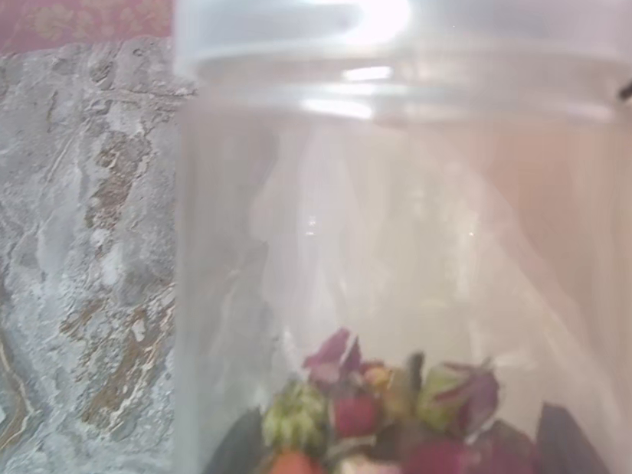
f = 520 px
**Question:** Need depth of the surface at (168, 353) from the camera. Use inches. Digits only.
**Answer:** 15.9

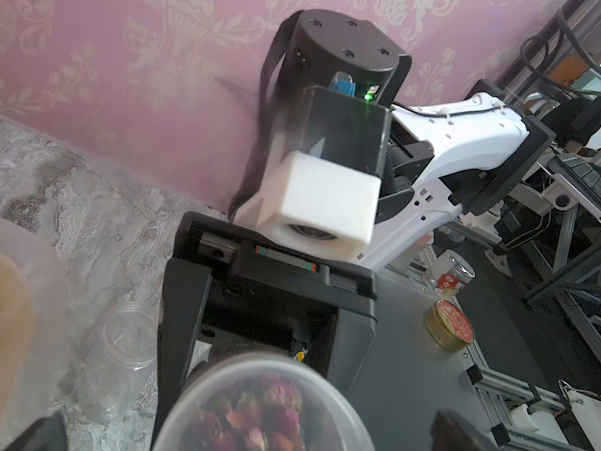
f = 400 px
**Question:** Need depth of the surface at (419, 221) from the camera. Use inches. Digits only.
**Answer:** 20.9

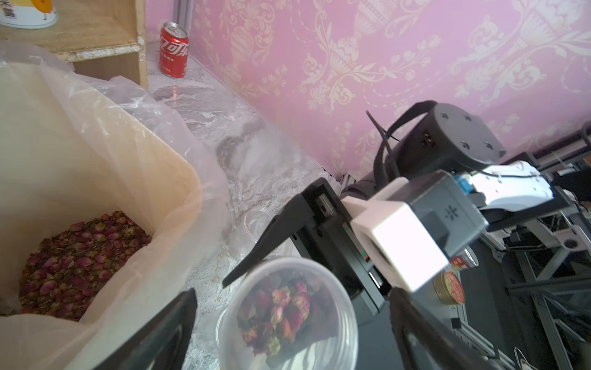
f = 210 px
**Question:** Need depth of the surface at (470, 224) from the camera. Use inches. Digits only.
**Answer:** 3.4

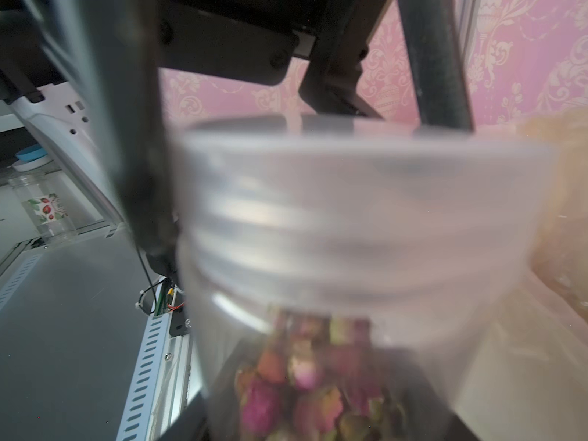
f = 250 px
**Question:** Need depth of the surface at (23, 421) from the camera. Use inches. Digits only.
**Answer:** 15.5

